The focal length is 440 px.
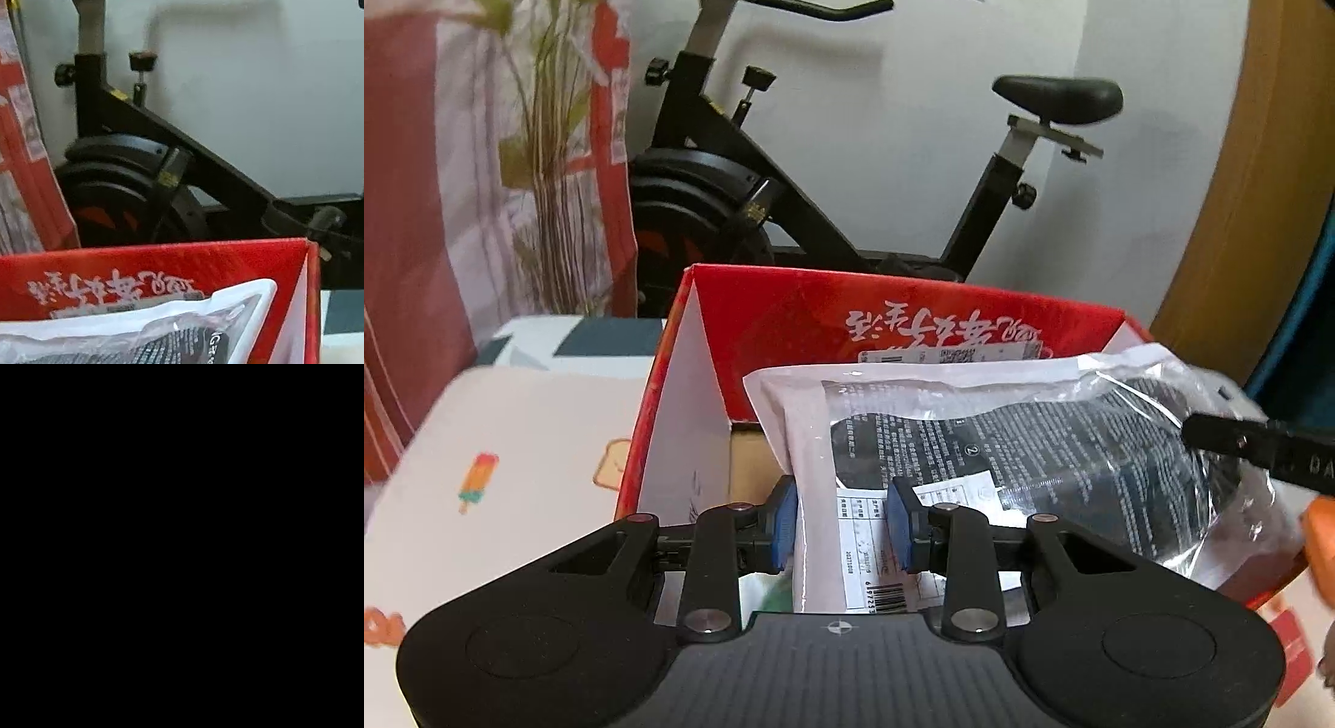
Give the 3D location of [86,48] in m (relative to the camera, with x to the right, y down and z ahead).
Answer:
(-0.193, -0.277, 0.859)

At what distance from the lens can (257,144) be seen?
1.11 m

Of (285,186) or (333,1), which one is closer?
(333,1)

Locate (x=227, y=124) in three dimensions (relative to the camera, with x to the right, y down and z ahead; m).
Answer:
(0.114, -0.149, 1.115)

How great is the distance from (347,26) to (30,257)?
0.90m

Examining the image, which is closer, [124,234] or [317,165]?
[124,234]

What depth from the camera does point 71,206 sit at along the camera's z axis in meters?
0.98

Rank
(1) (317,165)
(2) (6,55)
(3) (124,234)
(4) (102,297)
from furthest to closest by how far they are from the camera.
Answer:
(1) (317,165) → (3) (124,234) → (2) (6,55) → (4) (102,297)

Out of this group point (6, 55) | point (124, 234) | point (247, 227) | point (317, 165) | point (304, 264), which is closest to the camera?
point (304, 264)

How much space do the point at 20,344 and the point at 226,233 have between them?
2.406 ft

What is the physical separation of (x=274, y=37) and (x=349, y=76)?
196mm

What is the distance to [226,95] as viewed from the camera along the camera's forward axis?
109.2 cm

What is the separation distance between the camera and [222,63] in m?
1.07

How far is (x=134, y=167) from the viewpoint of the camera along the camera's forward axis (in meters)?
0.91

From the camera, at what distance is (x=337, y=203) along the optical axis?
81.8cm

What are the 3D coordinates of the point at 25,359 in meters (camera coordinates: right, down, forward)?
(-0.080, 0.084, 0.197)

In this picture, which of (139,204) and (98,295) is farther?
(139,204)

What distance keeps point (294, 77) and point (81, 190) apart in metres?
0.56

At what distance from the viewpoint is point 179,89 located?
3.702ft

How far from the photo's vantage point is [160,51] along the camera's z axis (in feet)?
3.66

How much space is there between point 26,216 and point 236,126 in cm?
57.2

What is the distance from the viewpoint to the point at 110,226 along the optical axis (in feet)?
3.22

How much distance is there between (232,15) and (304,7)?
0.562ft
